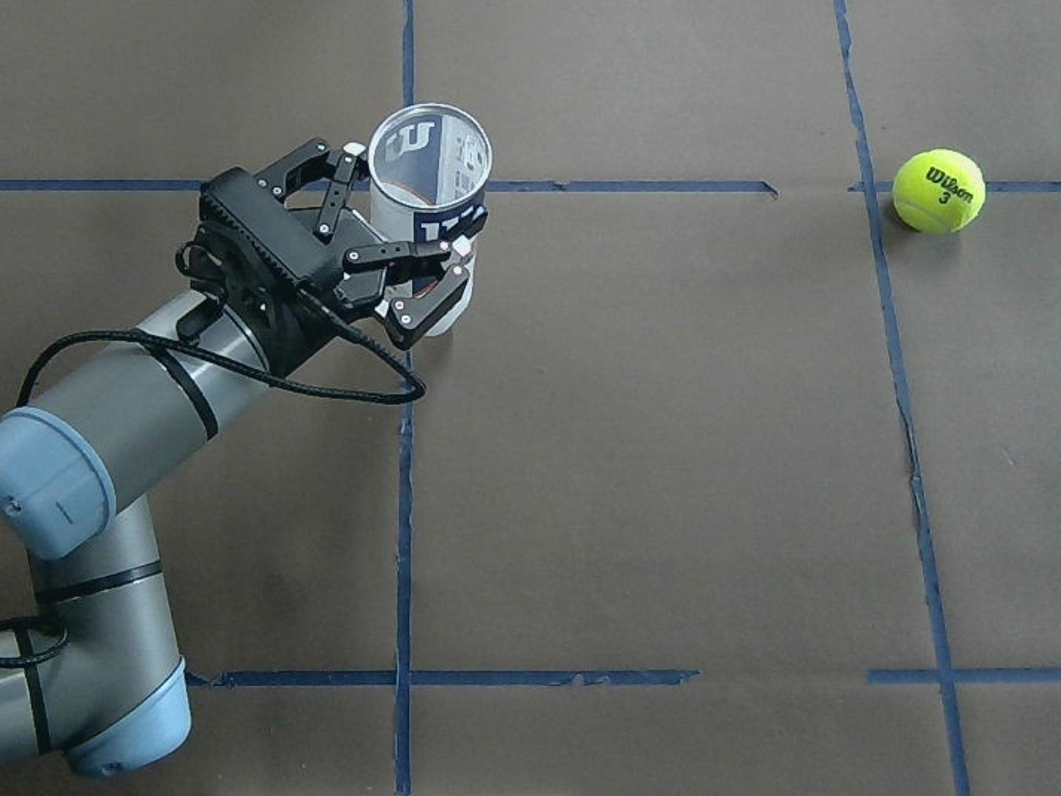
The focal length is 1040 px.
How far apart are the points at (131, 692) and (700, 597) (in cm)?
41.6
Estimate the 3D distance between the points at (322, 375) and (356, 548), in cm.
14.0
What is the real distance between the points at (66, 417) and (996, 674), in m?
0.675
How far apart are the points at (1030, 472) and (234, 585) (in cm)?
62.3
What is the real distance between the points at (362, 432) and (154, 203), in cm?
27.2
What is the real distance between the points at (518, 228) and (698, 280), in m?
0.156
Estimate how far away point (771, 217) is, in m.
0.890
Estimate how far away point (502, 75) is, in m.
0.938
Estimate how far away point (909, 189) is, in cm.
84.9
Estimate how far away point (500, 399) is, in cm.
83.1
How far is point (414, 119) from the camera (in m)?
0.672
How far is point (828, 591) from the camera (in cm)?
78.4
